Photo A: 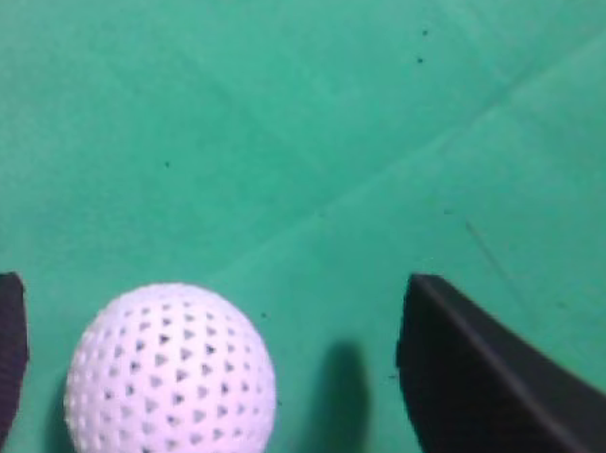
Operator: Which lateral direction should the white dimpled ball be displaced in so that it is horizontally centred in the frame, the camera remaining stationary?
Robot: Right.
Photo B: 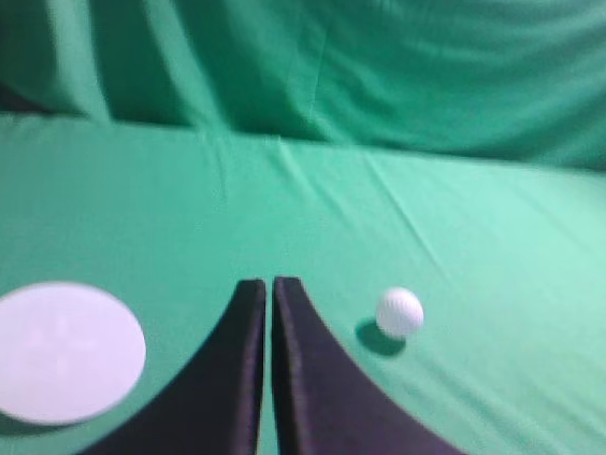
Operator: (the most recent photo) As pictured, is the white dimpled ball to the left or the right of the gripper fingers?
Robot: Right.
